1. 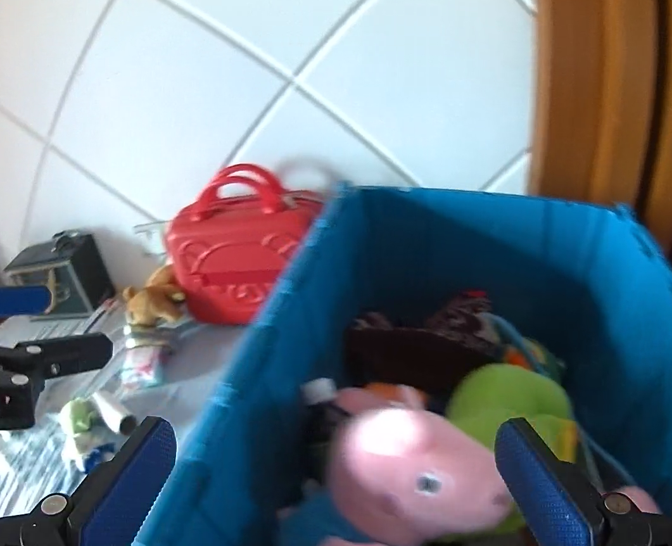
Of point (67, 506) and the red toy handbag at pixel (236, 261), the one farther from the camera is the red toy handbag at pixel (236, 261).
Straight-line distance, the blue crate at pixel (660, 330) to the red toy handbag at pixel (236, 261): 524 millimetres.
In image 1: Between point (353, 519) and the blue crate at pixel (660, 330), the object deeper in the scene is the blue crate at pixel (660, 330).
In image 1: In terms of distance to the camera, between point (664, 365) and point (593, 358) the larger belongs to point (593, 358).
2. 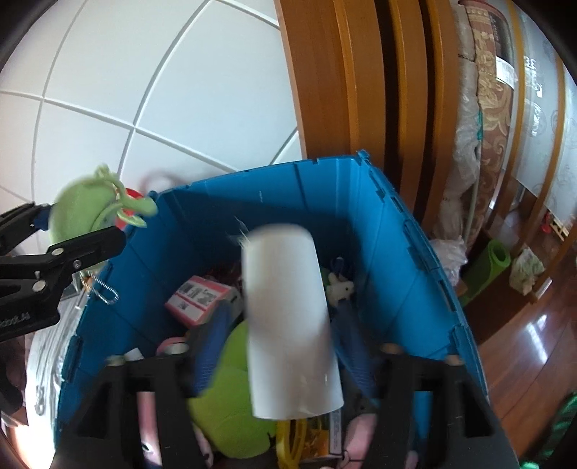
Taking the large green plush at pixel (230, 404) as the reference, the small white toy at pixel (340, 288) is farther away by 248 millimetres.
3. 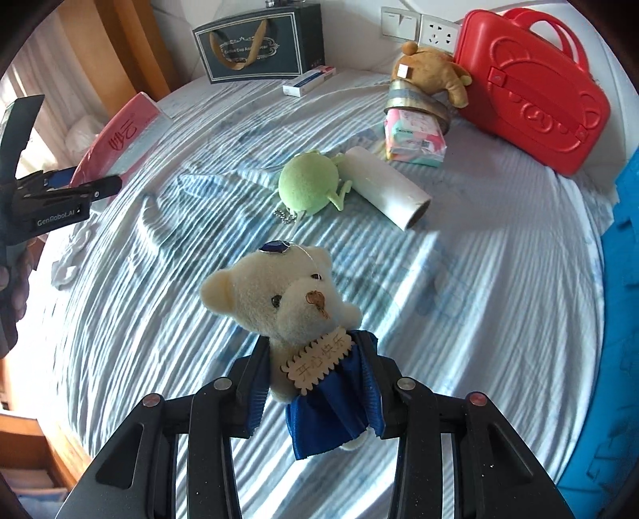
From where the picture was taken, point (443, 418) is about 58 millimetres away.
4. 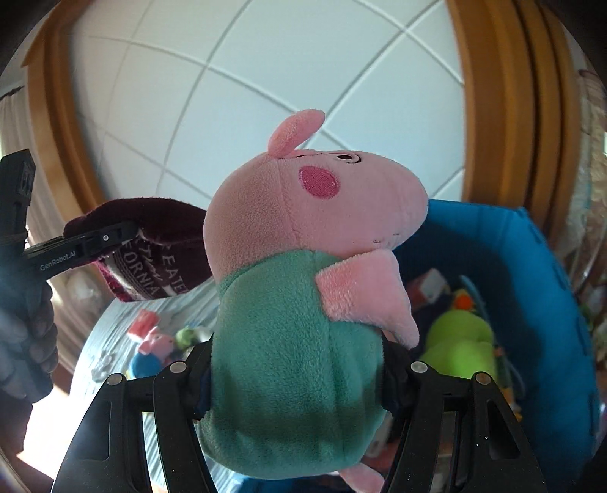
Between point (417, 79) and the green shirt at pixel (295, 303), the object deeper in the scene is point (417, 79).
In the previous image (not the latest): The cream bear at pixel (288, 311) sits 91 millimetres from the camera.
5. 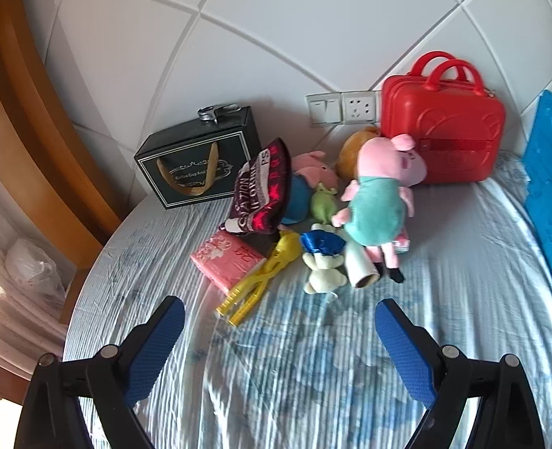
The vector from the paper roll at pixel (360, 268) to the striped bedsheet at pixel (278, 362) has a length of 187 millimetres.
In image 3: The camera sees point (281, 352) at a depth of 94 millimetres.
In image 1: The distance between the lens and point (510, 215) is 397 millimetres.
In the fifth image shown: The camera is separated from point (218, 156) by 497 millimetres.
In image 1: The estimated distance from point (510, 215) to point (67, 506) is 435 millimetres.
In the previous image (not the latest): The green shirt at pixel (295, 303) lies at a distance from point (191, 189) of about 768 millimetres.
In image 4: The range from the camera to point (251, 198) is 92 millimetres.
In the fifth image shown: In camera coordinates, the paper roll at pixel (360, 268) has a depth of 362 millimetres.
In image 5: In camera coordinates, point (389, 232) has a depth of 343 millimetres.
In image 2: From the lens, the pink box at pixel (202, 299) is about 304 millimetres away.
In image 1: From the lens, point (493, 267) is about 431 millimetres away.
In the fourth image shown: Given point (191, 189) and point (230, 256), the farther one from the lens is point (191, 189).
